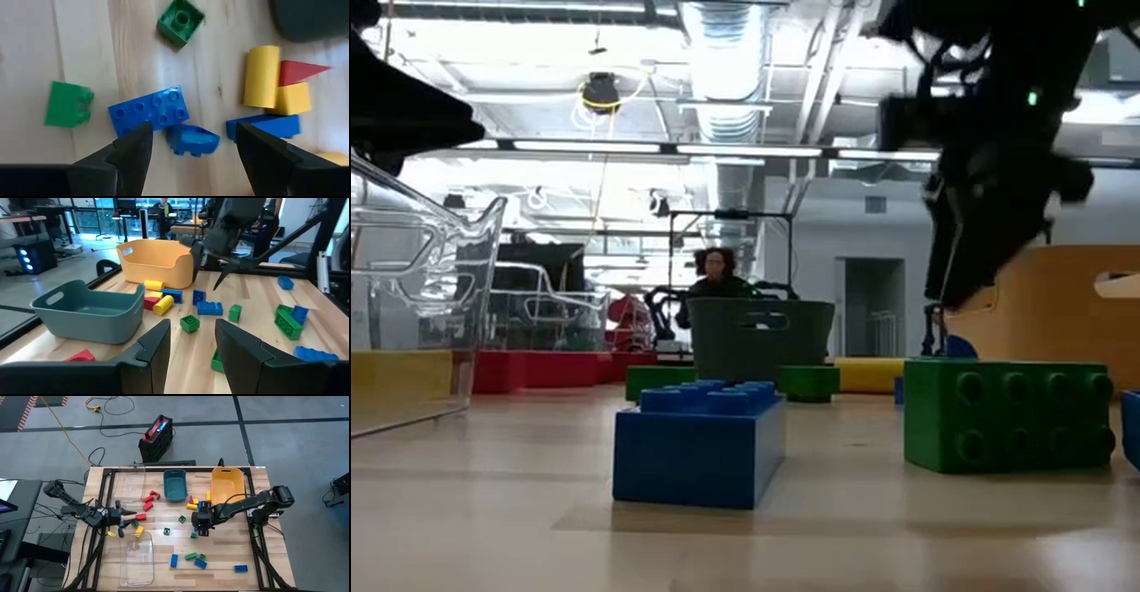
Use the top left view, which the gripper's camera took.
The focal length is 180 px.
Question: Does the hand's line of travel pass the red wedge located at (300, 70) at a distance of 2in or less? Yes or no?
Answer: no

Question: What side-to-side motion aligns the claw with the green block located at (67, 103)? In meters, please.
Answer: 0.087m left

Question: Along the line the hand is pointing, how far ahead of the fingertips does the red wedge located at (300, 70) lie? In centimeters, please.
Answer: approximately 7.3cm

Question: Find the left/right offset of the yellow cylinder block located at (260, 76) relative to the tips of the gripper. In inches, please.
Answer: 2.8in right

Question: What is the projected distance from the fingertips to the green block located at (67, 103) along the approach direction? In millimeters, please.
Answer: approximately 19mm

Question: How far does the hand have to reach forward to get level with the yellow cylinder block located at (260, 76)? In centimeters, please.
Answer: approximately 7.3cm

